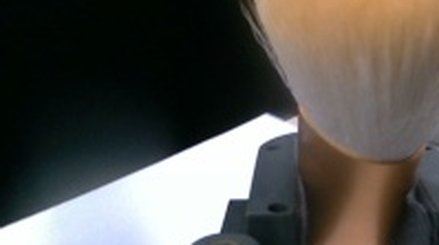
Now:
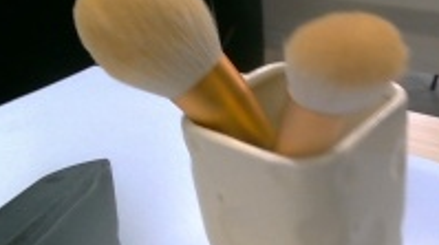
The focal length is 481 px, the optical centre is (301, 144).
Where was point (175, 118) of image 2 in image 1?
hidden
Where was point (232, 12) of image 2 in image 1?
hidden
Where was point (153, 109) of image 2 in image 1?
hidden
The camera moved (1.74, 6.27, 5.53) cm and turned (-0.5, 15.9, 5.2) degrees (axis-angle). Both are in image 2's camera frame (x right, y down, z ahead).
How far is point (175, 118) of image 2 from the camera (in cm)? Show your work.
Match in image 1: hidden, so can't triangulate
Estimated depth ≈ 45.0 cm
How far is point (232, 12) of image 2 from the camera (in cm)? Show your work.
Match in image 1: hidden, so can't triangulate
Estimated depth ≈ 134.4 cm
